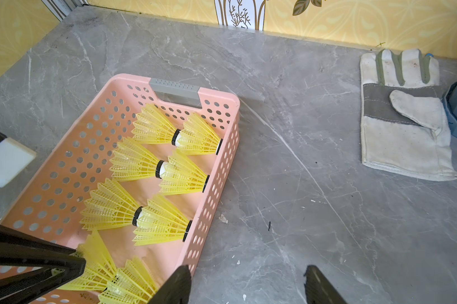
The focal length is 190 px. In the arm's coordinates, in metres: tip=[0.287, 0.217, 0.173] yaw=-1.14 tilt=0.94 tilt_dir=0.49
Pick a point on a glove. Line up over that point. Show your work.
Glove: at (398, 130)
Where the gripper would land: (254, 274)
Error right in the picture ≈ 0.243 m
Error up in the picture ≈ 0.202 m
Picture right, in the arm's axes = (cos(yaw), sin(yaw)) = (cos(-1.14), sin(-1.14)) = (0.418, -0.909)
Picture up, in the arm's axes = (-sin(yaw), cos(yaw)) = (0.909, 0.418)
Move = error right × picture right + error up × picture up = 0.243 × (0.418, -0.909) + 0.202 × (0.909, 0.418) = (0.285, -0.136) m
Goal = tip + move = (0.287, 0.217) + (0.285, -0.136) = (0.572, 0.081) m
Distance to move = √(0.285² + (-0.136)²) = 0.316 m
Lined up before the move (within 0.02 m)? 0.316 ≥ 0.02, so no
